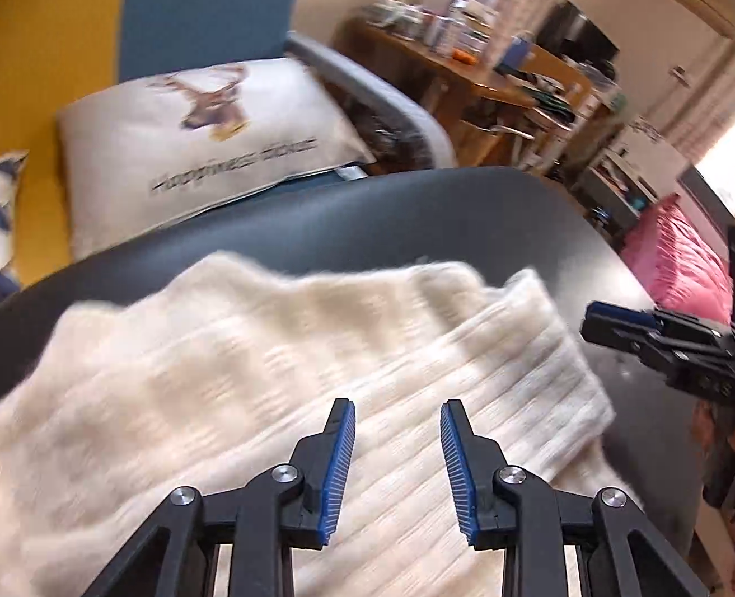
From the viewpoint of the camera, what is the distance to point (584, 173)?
6.518ft

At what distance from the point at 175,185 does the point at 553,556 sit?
20.07 inches

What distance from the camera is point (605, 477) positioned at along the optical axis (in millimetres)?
189

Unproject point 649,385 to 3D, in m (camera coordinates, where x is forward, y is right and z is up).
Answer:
(0.296, 0.327, -0.098)

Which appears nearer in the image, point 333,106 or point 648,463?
point 648,463

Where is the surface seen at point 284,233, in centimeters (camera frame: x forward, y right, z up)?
(24.7, -6.1, 4.8)

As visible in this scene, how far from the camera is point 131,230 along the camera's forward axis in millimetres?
376

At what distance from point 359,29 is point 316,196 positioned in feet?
3.206

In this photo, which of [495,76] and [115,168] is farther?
[495,76]

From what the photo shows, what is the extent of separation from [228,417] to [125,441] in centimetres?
5.3

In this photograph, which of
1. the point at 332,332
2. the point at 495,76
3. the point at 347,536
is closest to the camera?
the point at 347,536

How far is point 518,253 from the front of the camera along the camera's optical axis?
343 mm

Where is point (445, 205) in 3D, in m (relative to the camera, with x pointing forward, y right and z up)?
(0.345, 0.080, 0.097)

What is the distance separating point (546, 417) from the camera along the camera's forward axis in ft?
0.600

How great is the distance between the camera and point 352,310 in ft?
0.645

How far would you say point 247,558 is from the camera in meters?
0.049

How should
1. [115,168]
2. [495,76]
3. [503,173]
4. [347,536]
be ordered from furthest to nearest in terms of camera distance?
[495,76] > [503,173] > [115,168] > [347,536]

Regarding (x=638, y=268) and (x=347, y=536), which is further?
(x=638, y=268)

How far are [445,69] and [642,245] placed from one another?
1216 mm

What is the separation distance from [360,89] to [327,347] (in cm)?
52.7

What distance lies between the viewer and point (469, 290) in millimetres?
228

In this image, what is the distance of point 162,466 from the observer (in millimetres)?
121

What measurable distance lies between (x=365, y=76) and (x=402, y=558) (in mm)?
673
